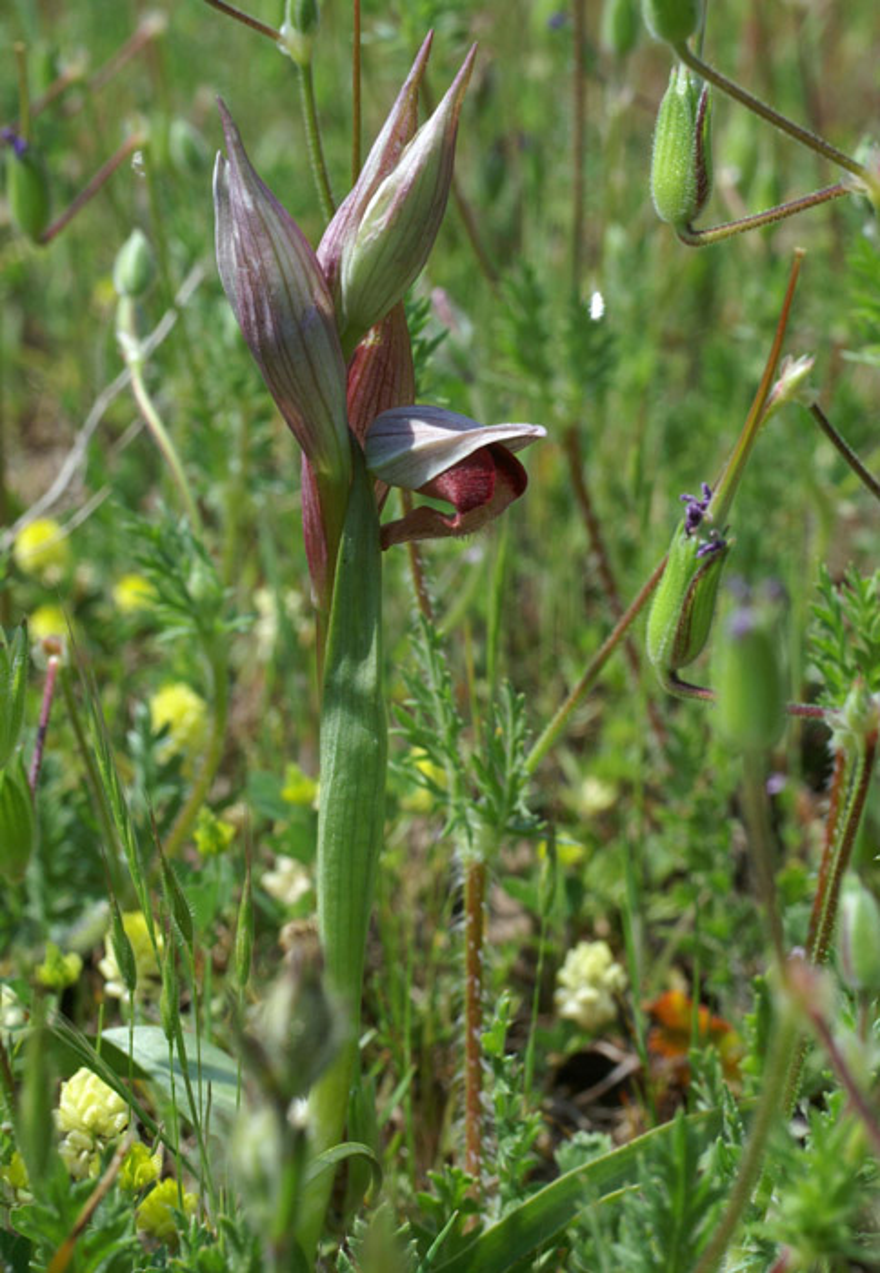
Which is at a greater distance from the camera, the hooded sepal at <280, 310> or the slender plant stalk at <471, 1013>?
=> the slender plant stalk
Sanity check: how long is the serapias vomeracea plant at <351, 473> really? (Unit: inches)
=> Somewhere around 4.6in.
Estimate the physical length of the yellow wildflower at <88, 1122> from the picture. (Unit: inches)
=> Approximately 0.4in.
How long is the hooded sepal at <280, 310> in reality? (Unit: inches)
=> Somewhere around 1.5in.
